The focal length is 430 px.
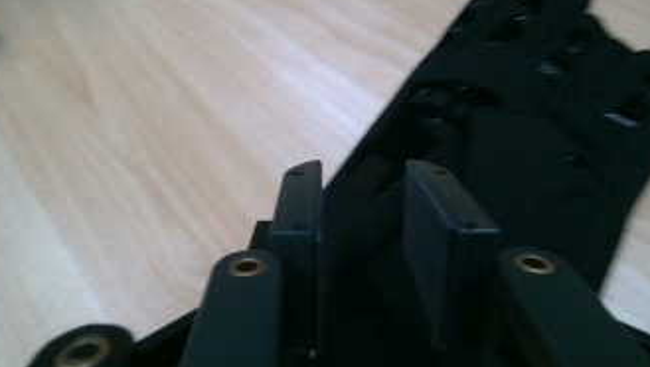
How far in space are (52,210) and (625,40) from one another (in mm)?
257

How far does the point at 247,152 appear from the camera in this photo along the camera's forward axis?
177 mm

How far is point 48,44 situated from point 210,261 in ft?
0.507

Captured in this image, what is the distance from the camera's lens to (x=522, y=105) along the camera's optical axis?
15.9 centimetres

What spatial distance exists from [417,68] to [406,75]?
0.039 feet

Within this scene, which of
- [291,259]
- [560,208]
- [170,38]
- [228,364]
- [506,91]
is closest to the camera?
[228,364]

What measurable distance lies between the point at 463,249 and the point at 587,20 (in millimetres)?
159

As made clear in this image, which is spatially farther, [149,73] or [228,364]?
[149,73]

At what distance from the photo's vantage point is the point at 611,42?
174 millimetres

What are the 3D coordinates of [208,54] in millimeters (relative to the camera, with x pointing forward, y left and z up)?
(204, 56, 62)

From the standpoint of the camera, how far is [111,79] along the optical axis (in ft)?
0.660

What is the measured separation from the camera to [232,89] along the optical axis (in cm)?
19.3

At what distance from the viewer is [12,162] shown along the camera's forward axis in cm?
18.4

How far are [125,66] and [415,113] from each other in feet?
0.459

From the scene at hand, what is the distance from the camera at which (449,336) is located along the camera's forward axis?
0.248ft

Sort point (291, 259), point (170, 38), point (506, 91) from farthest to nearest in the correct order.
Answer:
point (170, 38) > point (506, 91) > point (291, 259)

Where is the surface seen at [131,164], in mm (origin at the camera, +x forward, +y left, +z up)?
(178, 80, 8)

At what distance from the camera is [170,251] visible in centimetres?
16.0

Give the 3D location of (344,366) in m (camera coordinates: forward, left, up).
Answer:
(0.113, -0.005, -0.047)

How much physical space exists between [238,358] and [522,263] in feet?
0.153

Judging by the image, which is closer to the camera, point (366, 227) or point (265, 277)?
point (265, 277)

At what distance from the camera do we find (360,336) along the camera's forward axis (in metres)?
0.116

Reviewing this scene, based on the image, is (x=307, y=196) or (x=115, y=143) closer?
(x=307, y=196)
